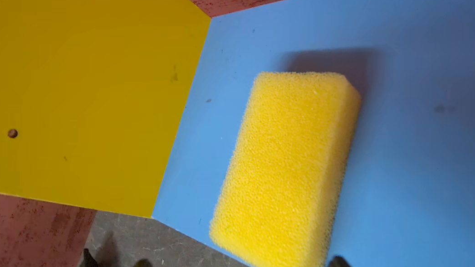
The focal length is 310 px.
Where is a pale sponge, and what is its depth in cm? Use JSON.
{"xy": [272, 221], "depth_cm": 17.2}
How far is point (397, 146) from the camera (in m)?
0.169
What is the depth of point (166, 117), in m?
0.293
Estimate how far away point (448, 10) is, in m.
0.178
